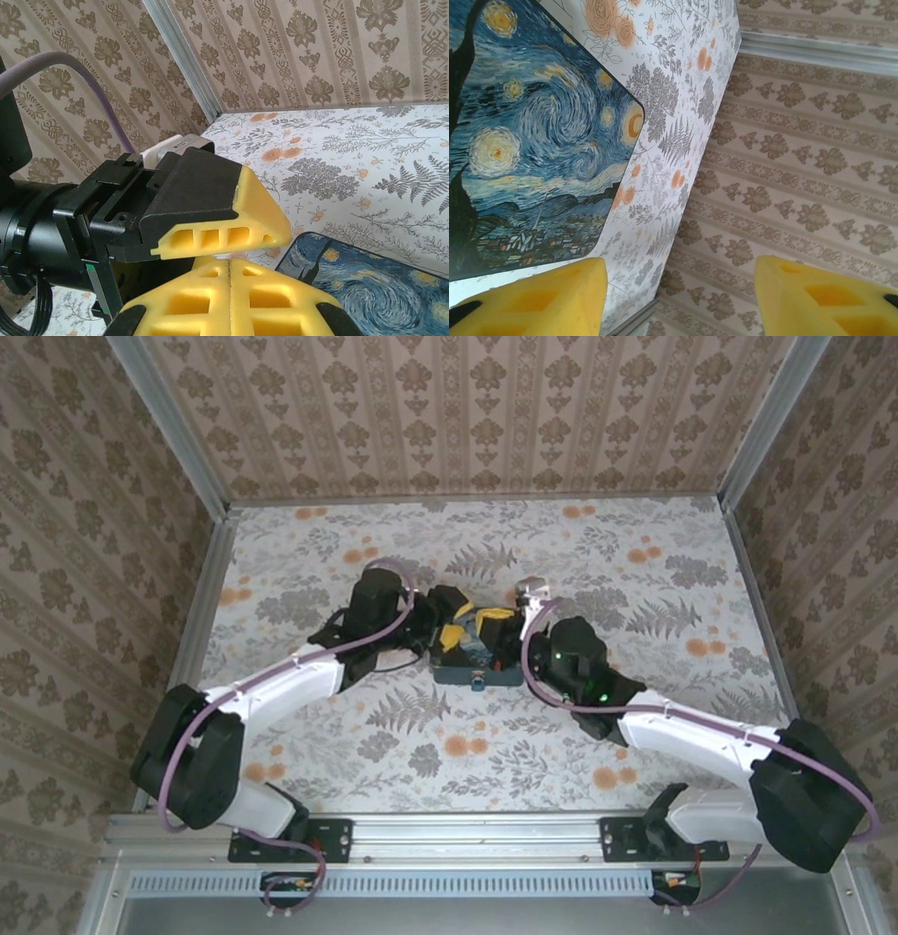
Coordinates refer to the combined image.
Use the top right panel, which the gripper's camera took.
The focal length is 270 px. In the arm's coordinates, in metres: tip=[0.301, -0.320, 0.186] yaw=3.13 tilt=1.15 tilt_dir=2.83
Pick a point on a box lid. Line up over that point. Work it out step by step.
Box lid: pixel (533, 147)
Where the gripper would land: (494, 188)
Error right in the picture: about 0.026 m
Error up in the picture: about 0.007 m
Picture right, in the arm's axes = (cos(yaw), sin(yaw)) = (cos(3.13), sin(3.13)) = (-1.000, 0.012)
Picture up, in the arm's axes = (-sin(yaw), cos(yaw)) = (-0.012, -1.000)
Move = error right * picture right + error up * picture up = 0.026 * (-1.000, 0.012) + 0.007 * (-0.012, -1.000) = (-0.026, -0.007) m
Goal = tip + move = (0.301, -0.320) + (-0.026, -0.007) = (0.275, -0.327) m
Length of the move = sqrt((-0.026)^2 + (-0.007)^2) = 0.027 m
Lined up before moving (within 0.02 m)? 0.027 >= 0.02, so no
